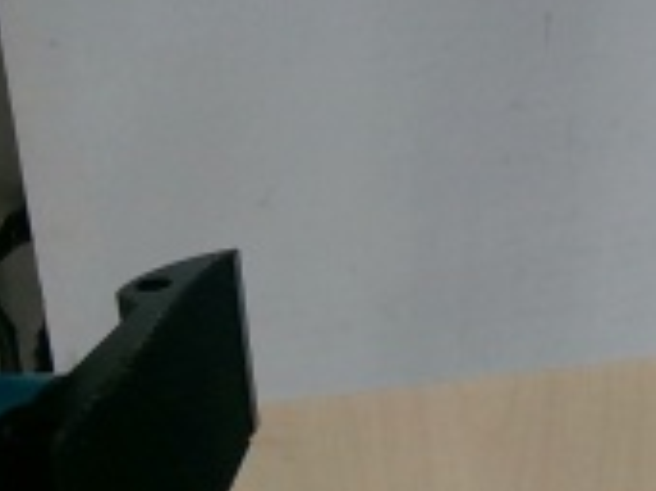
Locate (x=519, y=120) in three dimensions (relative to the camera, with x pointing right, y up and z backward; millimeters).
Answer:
(94, 61, -398)

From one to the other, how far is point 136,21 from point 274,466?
0.237 m

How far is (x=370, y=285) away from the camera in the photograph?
41.7 cm

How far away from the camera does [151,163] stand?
0.392 meters

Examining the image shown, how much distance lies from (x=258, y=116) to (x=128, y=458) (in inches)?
12.45

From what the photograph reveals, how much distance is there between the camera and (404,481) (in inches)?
18.64

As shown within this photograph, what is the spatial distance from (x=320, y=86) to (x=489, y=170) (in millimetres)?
91

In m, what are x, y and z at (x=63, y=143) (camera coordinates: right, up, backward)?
(-0.111, 0.044, -0.388)

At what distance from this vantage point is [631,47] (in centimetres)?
39.2

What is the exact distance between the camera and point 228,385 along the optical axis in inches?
4.46

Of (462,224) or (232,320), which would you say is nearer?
(232,320)

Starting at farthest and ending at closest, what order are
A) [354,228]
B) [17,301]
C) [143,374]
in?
[17,301] → [354,228] → [143,374]

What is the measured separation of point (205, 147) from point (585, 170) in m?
0.184

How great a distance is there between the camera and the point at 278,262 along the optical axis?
1.345ft

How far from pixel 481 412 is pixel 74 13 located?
0.285m

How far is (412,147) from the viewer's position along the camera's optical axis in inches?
15.69

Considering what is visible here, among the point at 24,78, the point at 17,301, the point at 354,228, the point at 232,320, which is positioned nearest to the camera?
the point at 232,320

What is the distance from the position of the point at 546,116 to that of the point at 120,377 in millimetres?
349

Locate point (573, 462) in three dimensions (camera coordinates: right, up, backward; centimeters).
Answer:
(14.6, -13.0, -48.1)

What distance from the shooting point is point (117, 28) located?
37.6 centimetres

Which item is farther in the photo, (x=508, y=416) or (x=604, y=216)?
(x=508, y=416)

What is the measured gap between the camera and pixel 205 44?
0.380m

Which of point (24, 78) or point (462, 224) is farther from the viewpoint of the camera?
point (462, 224)
